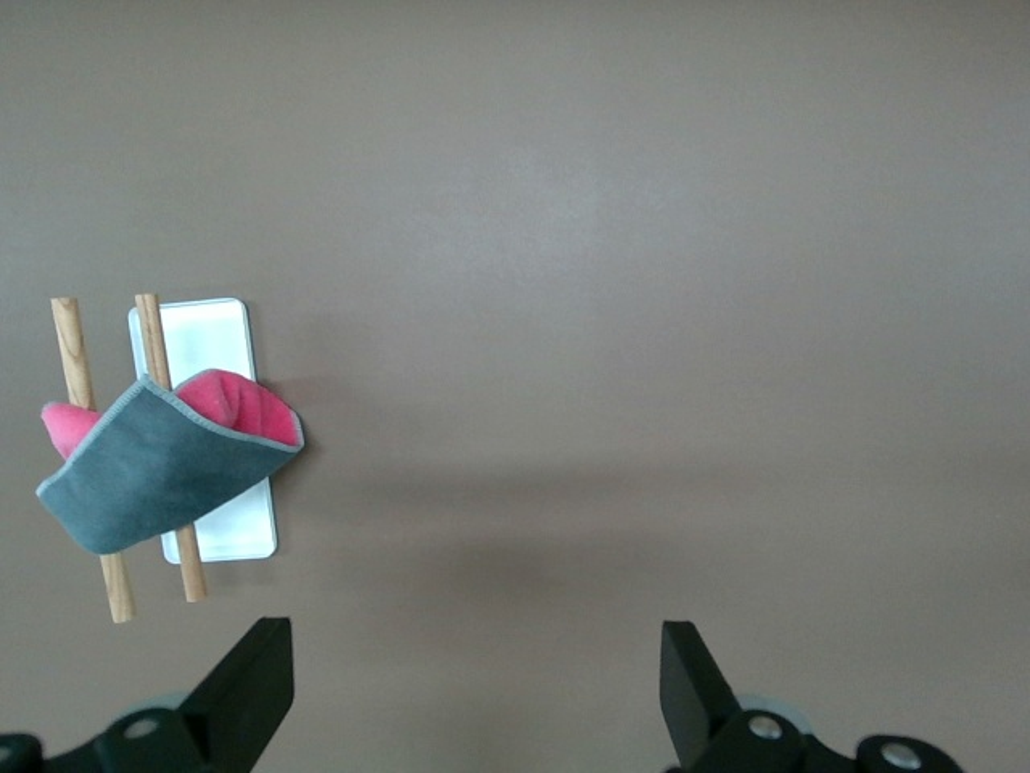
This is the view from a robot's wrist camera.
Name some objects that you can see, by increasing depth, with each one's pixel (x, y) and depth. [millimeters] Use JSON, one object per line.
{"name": "wooden stick", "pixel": [65, 311], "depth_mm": 431}
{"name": "wooden stick", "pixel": [192, 570], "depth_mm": 486}
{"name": "white rectangular tray", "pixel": [206, 334], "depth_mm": 559}

